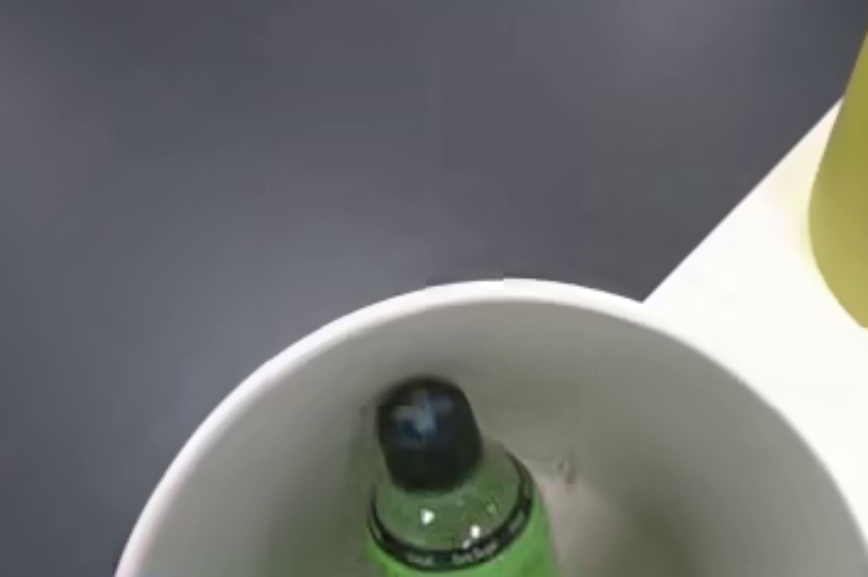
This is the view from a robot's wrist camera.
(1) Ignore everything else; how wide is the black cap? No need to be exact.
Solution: Around 30 millimetres
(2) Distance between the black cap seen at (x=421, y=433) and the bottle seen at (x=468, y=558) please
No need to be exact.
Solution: Around 46 millimetres
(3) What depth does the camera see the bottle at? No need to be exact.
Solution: Around 307 millimetres
